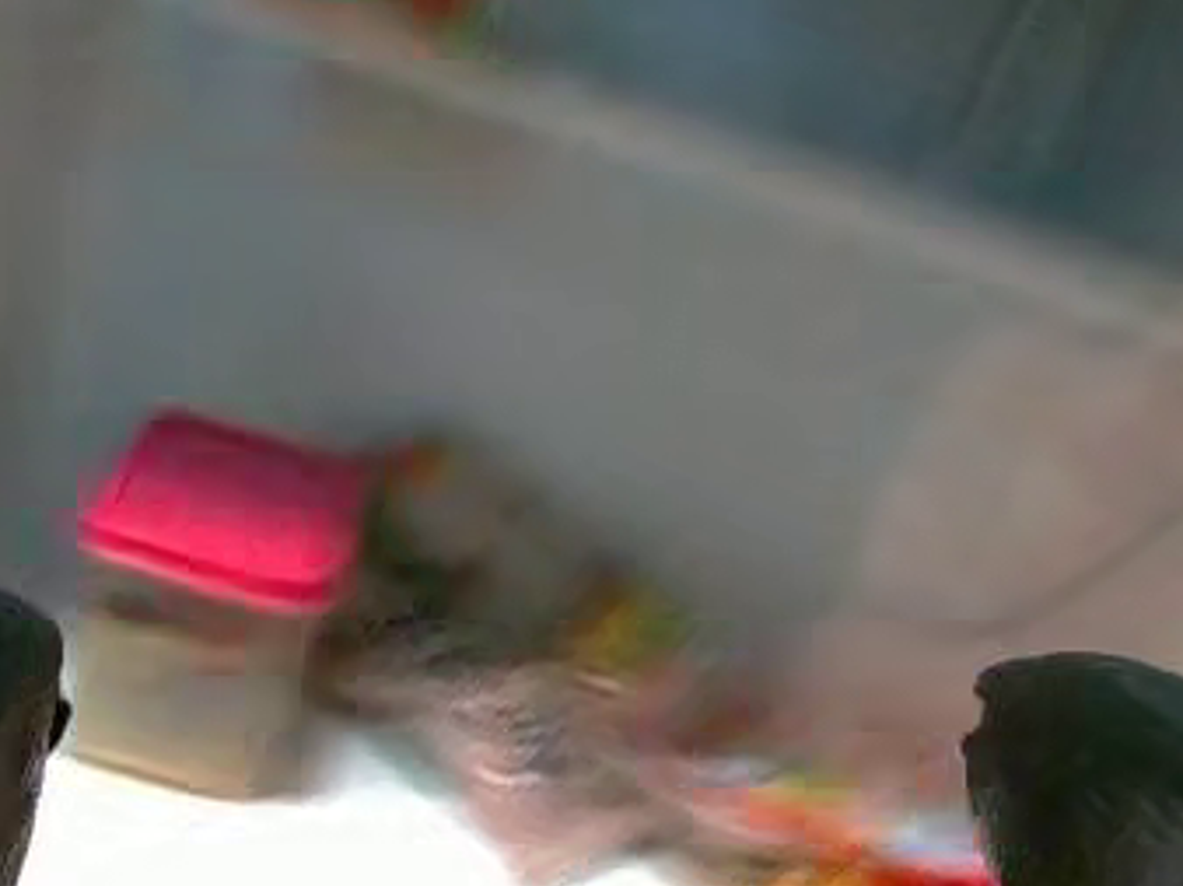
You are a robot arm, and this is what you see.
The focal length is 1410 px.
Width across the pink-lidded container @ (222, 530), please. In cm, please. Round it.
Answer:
6
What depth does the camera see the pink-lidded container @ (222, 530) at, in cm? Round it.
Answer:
35
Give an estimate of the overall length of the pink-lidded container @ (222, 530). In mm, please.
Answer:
99
